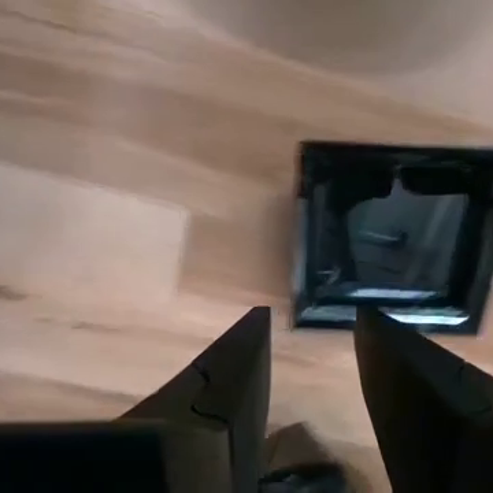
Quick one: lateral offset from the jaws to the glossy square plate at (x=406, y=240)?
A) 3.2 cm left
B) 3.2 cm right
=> B) 3.2 cm right
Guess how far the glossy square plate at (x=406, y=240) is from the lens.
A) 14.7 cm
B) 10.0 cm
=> A) 14.7 cm
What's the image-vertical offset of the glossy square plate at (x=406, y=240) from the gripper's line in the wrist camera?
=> 0.6 cm up
